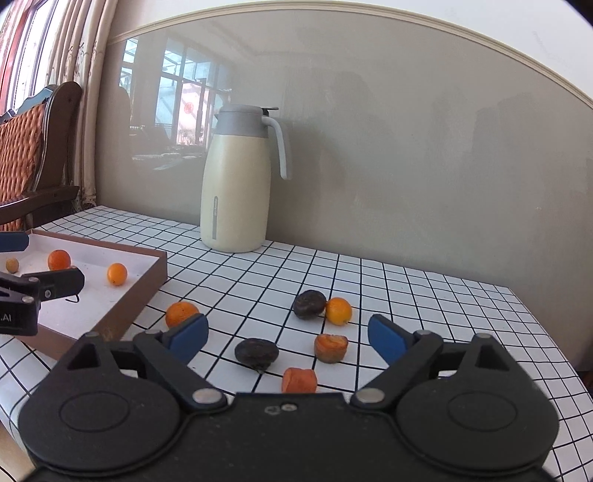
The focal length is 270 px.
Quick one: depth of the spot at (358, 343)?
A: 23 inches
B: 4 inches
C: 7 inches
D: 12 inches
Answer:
D
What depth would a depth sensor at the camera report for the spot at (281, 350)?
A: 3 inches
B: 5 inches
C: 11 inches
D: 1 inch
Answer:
C
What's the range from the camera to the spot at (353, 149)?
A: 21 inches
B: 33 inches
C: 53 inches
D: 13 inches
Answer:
A
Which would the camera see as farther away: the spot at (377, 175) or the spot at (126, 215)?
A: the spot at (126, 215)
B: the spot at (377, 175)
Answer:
A
